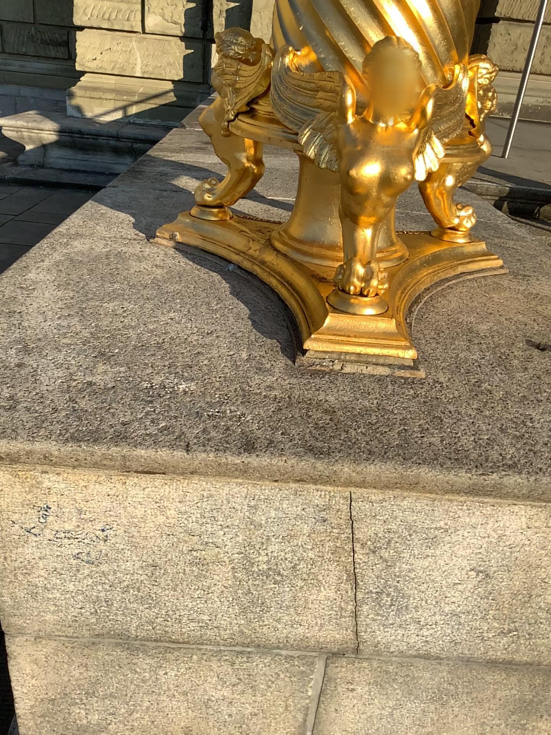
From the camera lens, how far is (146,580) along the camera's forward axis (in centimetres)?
108

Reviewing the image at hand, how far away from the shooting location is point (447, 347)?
1135 mm

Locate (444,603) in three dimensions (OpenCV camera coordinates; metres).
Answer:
(0.31, 0.44, 1.11)

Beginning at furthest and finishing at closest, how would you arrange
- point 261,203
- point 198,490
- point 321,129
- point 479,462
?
point 261,203, point 321,129, point 198,490, point 479,462

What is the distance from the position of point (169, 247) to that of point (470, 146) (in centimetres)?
73

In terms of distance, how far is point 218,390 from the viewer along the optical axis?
0.94 meters

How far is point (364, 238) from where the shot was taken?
1.07 m

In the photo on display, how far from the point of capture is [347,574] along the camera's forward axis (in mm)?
1074

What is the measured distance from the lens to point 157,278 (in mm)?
1308

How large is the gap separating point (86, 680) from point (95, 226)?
1.06 meters

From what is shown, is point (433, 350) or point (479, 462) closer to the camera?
point (479, 462)

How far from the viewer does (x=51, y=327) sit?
107 centimetres

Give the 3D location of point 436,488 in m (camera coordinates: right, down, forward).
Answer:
(0.23, 0.18, 0.87)

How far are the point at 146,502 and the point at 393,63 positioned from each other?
0.79m

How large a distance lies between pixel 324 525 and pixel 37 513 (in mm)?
480

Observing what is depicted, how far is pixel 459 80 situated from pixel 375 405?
30.3 inches

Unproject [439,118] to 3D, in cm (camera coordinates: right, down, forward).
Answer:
(30, -44, 111)

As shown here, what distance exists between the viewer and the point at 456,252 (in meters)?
1.54

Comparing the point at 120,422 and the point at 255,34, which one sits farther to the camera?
the point at 255,34

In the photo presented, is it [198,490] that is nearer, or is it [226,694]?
[198,490]

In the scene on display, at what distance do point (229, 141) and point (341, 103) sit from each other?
485mm

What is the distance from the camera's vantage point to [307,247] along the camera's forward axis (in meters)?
1.28

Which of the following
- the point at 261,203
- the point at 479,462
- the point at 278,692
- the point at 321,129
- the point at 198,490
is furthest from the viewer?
the point at 261,203
